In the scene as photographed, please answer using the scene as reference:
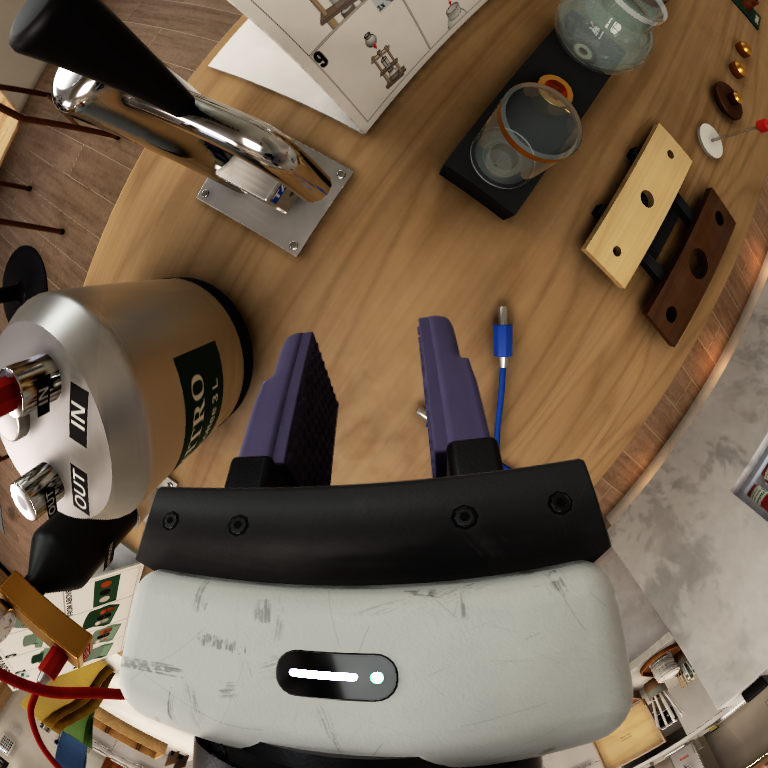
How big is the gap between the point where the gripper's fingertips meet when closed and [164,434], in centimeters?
13.5

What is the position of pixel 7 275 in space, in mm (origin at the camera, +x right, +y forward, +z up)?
(-1795, 1019, 517)

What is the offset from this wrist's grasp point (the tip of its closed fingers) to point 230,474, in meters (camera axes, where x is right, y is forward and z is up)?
(-0.033, -0.051, -0.028)

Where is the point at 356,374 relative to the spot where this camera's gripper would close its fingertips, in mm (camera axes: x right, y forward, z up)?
(-21, 199, 2)

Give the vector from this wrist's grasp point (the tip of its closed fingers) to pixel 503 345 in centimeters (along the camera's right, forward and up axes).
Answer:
(10.7, 17.2, 2.7)

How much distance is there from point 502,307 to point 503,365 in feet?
0.168

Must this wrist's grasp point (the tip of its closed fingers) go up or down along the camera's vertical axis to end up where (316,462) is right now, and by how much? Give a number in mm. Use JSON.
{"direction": "down", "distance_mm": 30}

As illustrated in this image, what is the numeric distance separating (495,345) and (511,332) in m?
0.018

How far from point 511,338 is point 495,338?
0.046 feet

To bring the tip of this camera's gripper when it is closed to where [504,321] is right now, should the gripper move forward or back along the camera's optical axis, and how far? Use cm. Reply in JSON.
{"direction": "forward", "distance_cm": 17.1}

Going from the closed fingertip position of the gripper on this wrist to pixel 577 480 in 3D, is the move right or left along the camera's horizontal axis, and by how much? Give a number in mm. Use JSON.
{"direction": "right", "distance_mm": 40}

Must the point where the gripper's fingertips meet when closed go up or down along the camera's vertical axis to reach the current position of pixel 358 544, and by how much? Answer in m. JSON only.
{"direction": "down", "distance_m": 0.034}

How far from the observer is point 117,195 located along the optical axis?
970 mm

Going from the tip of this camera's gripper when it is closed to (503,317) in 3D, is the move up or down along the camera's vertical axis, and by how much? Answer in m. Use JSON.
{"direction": "up", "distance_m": 0.051}

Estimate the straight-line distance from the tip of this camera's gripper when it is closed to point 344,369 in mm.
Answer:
201

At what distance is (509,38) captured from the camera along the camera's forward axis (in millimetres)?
230

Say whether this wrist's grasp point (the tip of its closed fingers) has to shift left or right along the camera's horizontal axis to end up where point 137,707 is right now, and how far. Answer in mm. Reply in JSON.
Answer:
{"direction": "left", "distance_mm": 42}

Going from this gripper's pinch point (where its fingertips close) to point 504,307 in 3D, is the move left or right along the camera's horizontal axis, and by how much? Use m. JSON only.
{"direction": "right", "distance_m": 0.108}

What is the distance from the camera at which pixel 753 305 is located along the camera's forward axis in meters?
0.997

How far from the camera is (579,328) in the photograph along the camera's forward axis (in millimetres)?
315
